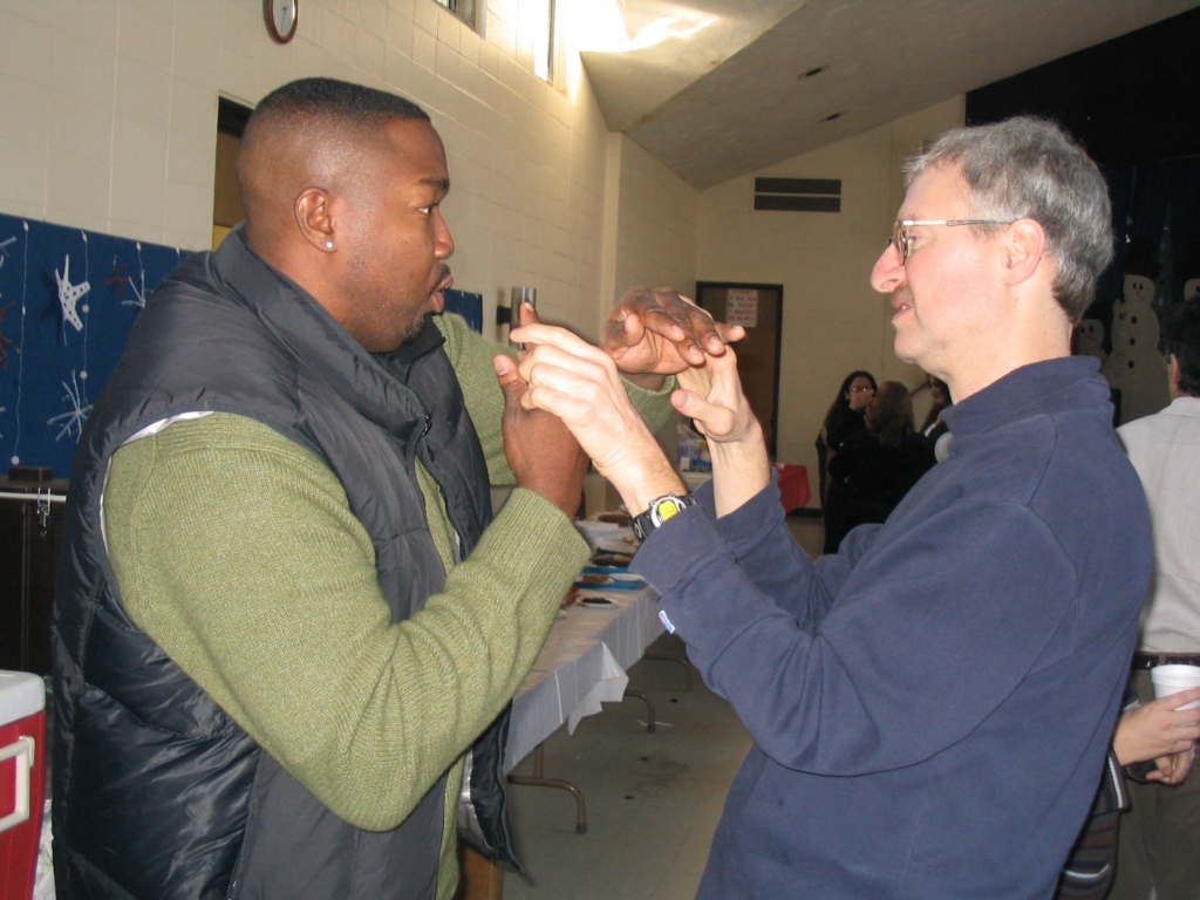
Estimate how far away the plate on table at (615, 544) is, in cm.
413.3
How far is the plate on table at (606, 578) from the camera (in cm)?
351.8
